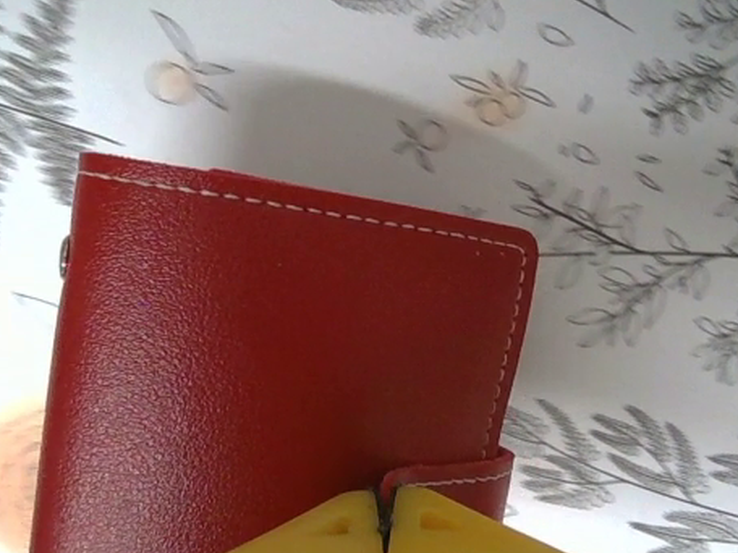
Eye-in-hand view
Question: distance from camera to the card holder at pixel 275,364, in mm? Number only.
Answer: 94

Question: distance from camera to the table at pixel 662,57, in mm? Number only.
Answer: 122

Question: distance from camera to point 497,159, in mm? Number only.
Answer: 126

Question: distance from camera to point 355,453, in mm? Number only.
Answer: 98

Question: distance from camera to point 581,479, in mm? Number only.
Answer: 133

